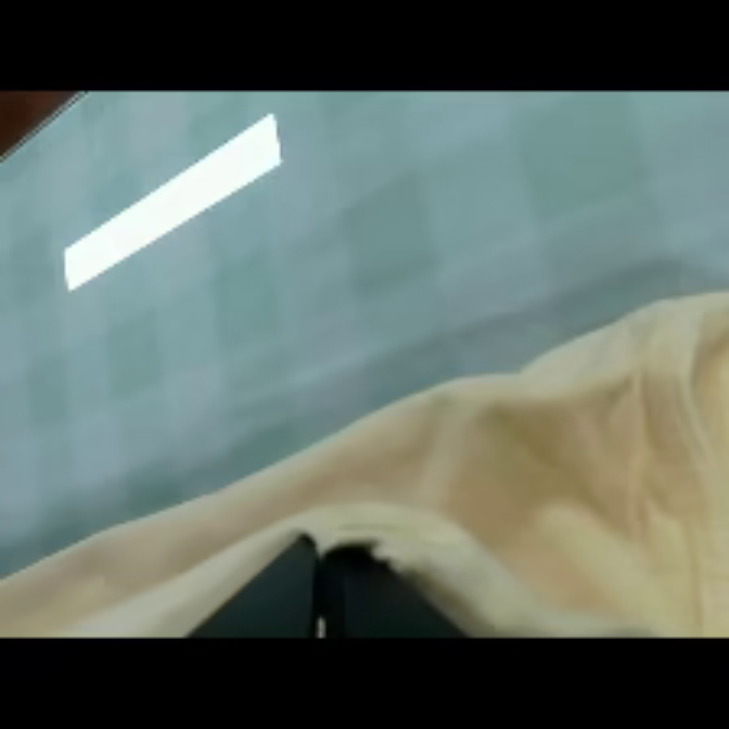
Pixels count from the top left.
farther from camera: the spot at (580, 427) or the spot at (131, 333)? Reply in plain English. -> Of the spot at (580, 427) and the spot at (131, 333), the more distant from the viewpoint is the spot at (131, 333).
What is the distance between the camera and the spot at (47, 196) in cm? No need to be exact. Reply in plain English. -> In camera coordinates, the spot at (47, 196) has a depth of 44 centimetres.
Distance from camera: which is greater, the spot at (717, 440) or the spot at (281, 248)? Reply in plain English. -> Of the spot at (717, 440) and the spot at (281, 248), the more distant from the viewpoint is the spot at (281, 248).
